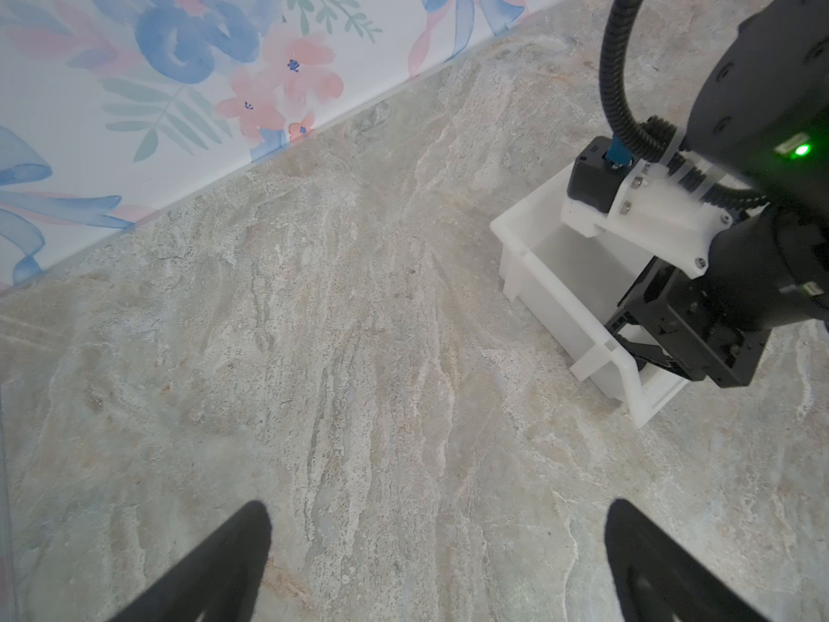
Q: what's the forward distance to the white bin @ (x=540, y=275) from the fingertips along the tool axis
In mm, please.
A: Close to 178 mm.
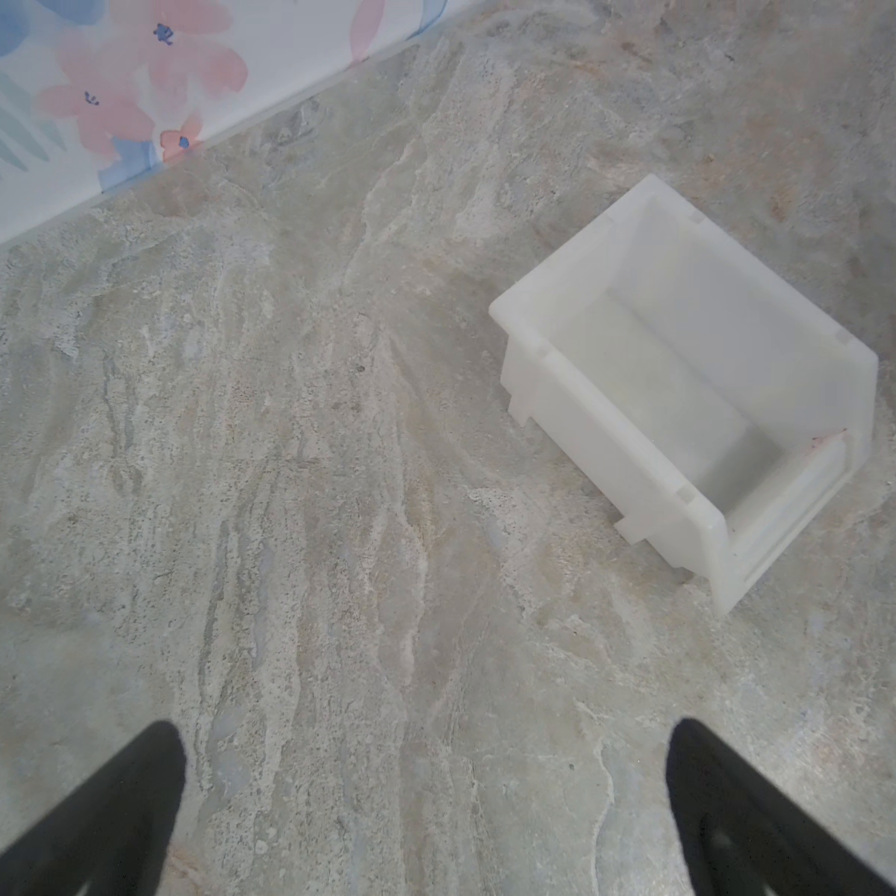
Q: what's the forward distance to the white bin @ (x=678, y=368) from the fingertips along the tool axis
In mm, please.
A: Close to 233 mm.
